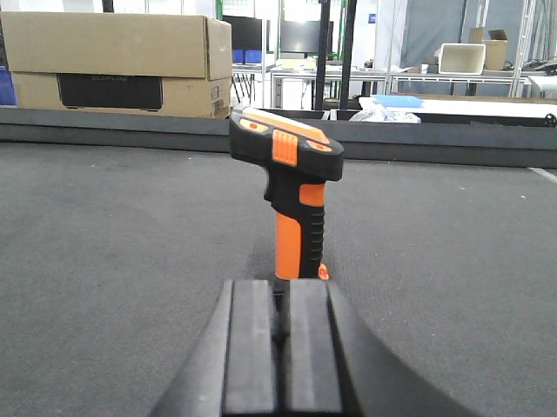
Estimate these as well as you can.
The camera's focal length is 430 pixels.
<question>Range to pixel (287,338), in centimeters? Round it.</question>
<answer>9</answer>
<question>Which has the lower depth value, pixel (209,360) or pixel (555,362)?</question>
<answer>pixel (209,360)</answer>
<question>So how far away from us is the upright scanner gun in this picture, in centimeters? Round it. (Use 'null' if it's out of view.)</question>
<answer>38</answer>
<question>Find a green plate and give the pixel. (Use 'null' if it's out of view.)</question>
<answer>null</answer>
